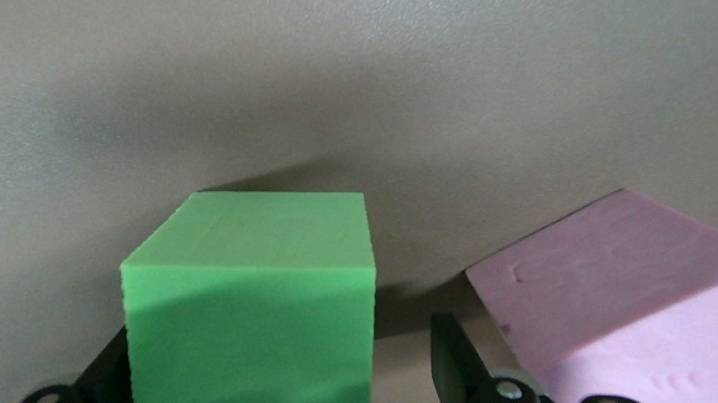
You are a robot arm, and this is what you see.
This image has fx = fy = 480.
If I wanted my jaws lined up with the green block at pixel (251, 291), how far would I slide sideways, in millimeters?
It comes to 7 mm left.
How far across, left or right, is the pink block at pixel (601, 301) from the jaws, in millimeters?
About 83 mm right, I think.
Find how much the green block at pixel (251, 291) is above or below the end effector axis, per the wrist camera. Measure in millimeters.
33 mm up relative to the gripper axis.
